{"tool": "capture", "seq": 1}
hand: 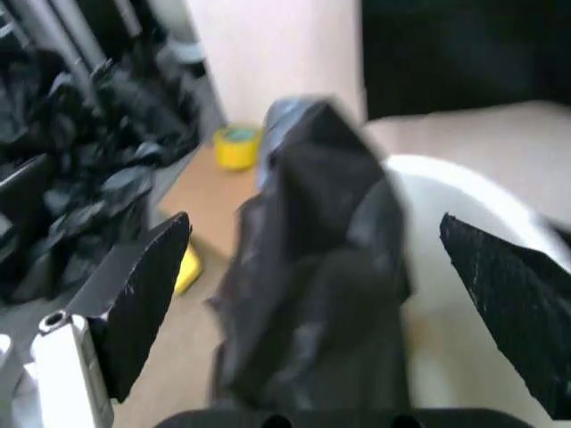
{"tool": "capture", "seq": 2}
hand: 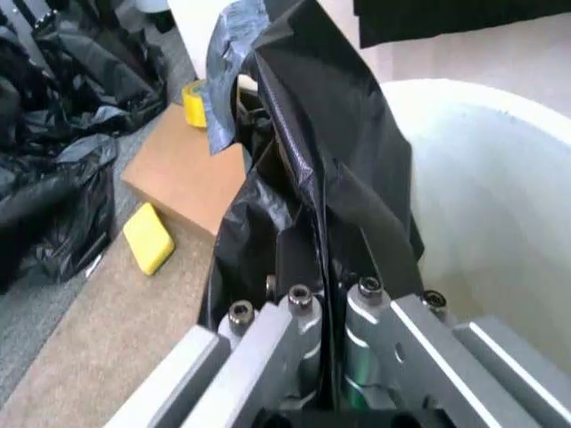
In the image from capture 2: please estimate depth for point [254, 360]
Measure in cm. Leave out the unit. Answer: 7
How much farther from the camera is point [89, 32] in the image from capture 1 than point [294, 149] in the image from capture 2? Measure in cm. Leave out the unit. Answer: 81
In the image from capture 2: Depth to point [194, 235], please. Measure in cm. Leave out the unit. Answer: 56
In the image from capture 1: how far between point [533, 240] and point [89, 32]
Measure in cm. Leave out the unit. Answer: 118
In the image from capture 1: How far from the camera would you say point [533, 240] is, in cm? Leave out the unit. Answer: 24
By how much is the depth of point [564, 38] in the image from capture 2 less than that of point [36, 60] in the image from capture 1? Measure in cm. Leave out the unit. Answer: 47
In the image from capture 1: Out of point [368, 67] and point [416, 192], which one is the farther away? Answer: point [368, 67]
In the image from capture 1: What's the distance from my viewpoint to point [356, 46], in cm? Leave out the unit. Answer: 47
